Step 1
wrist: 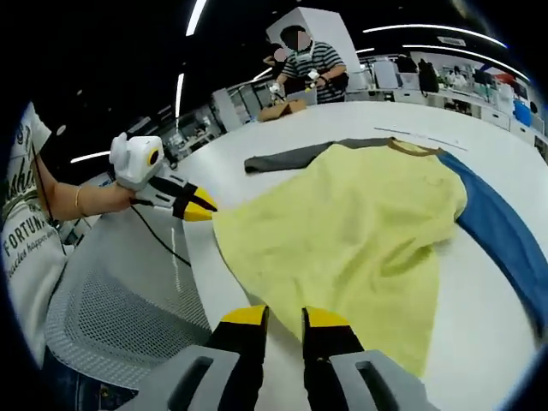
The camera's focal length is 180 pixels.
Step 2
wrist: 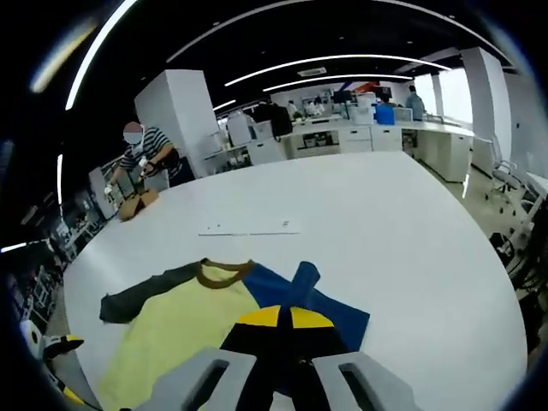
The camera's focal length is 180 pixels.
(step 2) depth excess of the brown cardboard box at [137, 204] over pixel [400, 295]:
75 centimeters
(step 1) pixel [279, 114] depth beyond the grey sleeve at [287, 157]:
65 centimeters
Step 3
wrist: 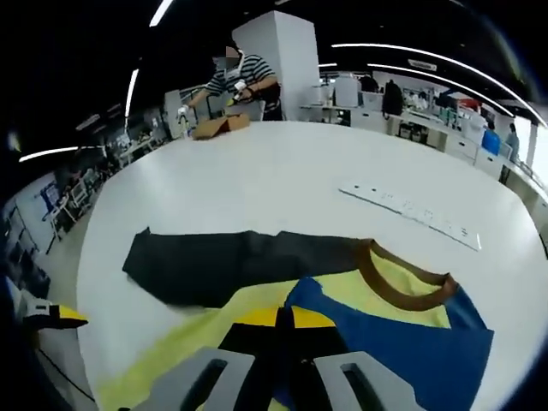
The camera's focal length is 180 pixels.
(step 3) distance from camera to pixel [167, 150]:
97 centimeters
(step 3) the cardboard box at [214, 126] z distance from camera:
90 centimeters
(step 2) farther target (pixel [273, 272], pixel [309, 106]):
pixel [309, 106]
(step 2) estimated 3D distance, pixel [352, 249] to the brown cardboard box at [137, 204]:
129 centimeters
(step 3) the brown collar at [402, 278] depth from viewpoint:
16 centimeters
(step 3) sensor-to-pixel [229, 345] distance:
6 centimeters
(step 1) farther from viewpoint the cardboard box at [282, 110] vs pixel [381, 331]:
the cardboard box at [282, 110]
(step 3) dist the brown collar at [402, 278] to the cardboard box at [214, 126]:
110 centimeters
